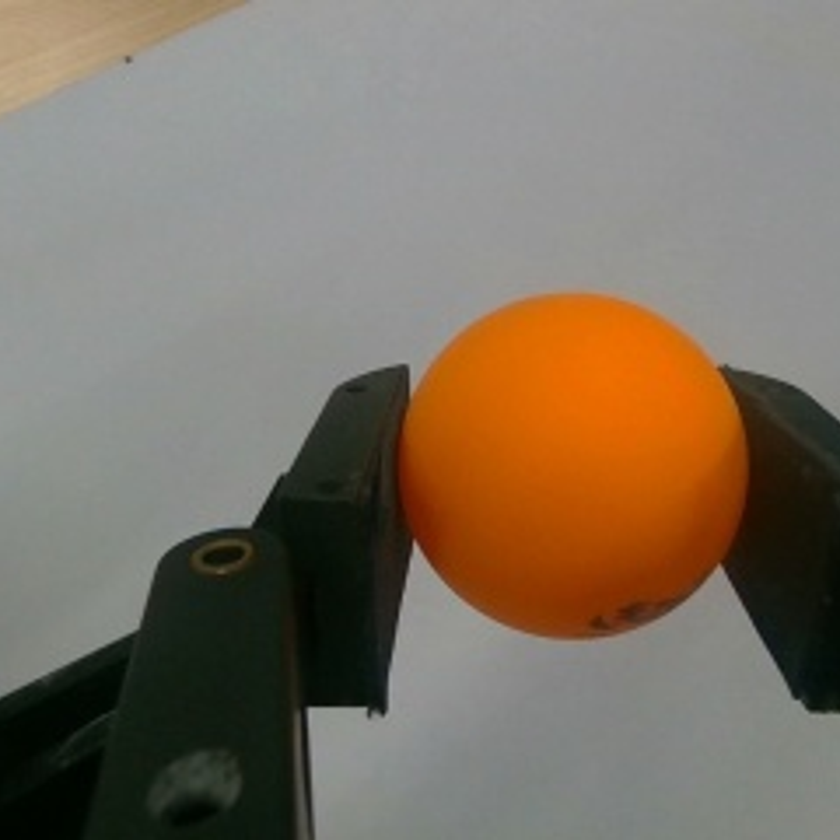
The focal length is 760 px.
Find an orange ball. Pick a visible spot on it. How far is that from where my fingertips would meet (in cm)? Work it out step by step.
Where the fingertips would meet: pixel (550, 433), depth ≈ 11.2 cm
Orange ball: pixel (572, 435), depth ≈ 8.0 cm
Forward = object depth − fingertip depth = 8.0 − 11.2 = -3.2 cm
Right of the fingertips ≈ -0.1 cm
Down from the fingertips ≈ 0.0 cm
Straight-line distance = √(forward² + right² + down²) = √((-3.2)² + (-0.1)² + 0.0²) = 3.2 cm
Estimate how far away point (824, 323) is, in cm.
31.0
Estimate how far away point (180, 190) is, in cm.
28.0
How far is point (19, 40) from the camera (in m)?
0.322
